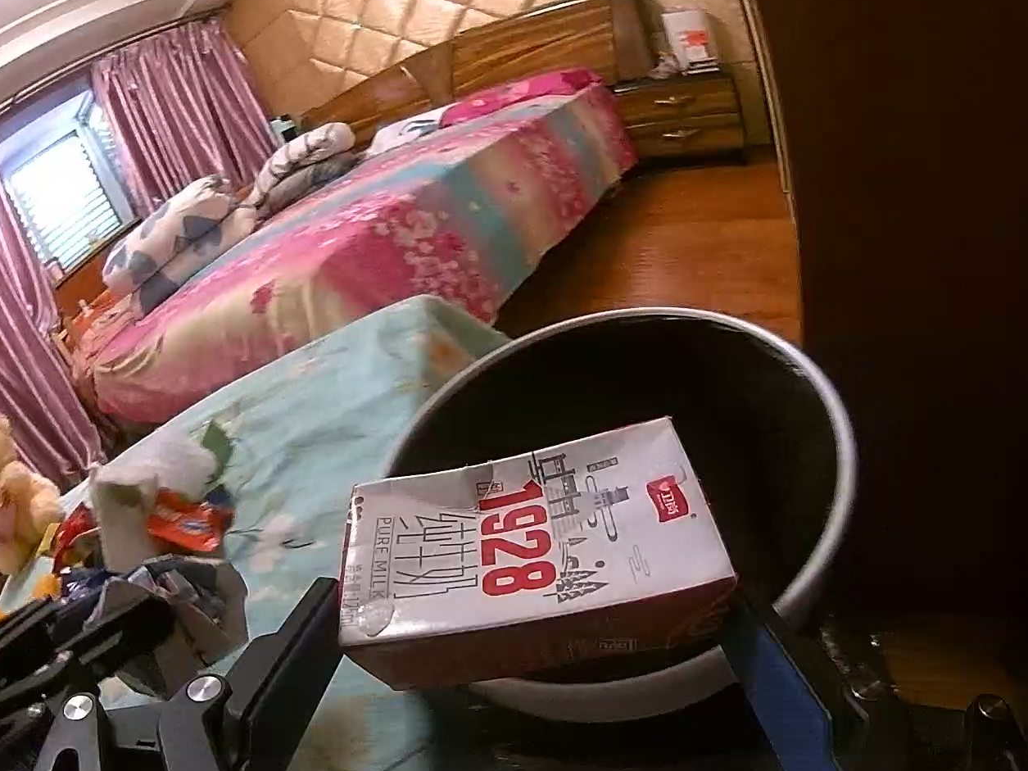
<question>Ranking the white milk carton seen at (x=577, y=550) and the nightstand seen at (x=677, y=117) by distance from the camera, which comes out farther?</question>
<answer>nightstand</answer>
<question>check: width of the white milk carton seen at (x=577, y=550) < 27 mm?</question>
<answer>no</answer>
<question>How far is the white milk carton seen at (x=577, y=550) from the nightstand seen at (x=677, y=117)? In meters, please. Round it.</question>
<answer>2.16</answer>
